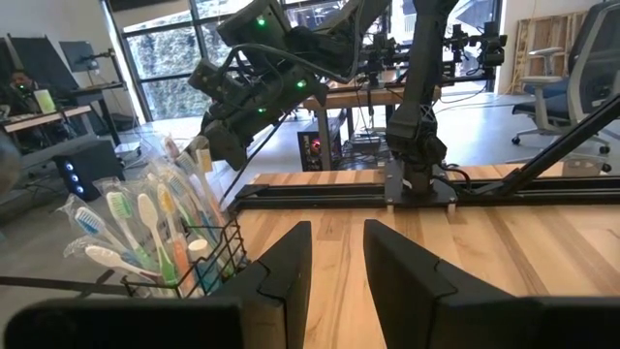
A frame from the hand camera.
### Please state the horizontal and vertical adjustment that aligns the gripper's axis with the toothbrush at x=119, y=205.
You'd move 8.2 inches to the left and 3.1 inches down.

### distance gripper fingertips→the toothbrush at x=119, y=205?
Close to 11.6 inches.

